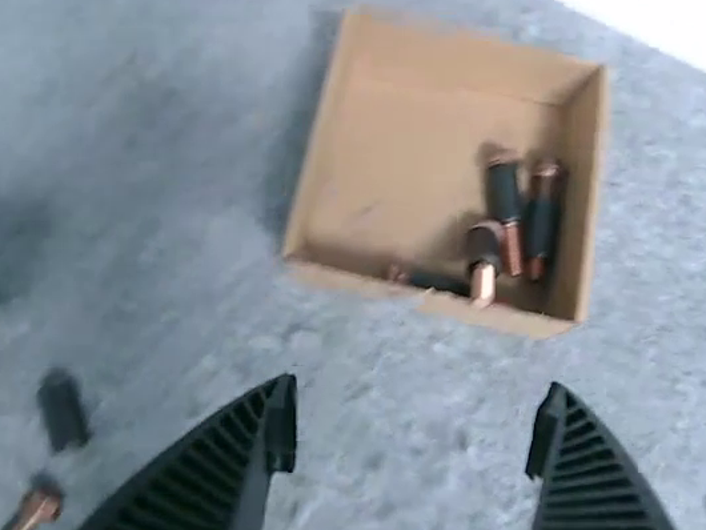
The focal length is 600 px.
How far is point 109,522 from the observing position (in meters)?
0.080

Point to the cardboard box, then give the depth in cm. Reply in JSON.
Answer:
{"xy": [409, 135], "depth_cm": 37.0}

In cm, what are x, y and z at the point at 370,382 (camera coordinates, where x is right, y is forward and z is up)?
(1.0, 32.6, -6.5)

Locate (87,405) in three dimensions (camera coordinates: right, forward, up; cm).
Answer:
(-14.0, 31.5, -7.4)

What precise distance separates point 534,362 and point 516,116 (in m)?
0.152

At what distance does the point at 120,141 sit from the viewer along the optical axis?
35.9 centimetres

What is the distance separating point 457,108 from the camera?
376 millimetres

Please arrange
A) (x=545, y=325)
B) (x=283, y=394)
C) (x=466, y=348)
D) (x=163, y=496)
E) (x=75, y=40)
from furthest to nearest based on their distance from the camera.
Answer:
(x=75, y=40), (x=466, y=348), (x=545, y=325), (x=283, y=394), (x=163, y=496)

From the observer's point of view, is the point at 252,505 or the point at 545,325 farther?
the point at 545,325

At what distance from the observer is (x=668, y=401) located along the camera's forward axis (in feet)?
1.094

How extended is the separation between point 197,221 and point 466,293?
160 mm

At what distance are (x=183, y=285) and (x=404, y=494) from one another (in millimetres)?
165

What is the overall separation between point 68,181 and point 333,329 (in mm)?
177

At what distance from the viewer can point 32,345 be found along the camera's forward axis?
1.055 feet

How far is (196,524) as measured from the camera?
85 mm

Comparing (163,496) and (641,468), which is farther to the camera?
(641,468)

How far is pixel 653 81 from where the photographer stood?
1.290 ft

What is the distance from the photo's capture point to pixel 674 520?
0.316m
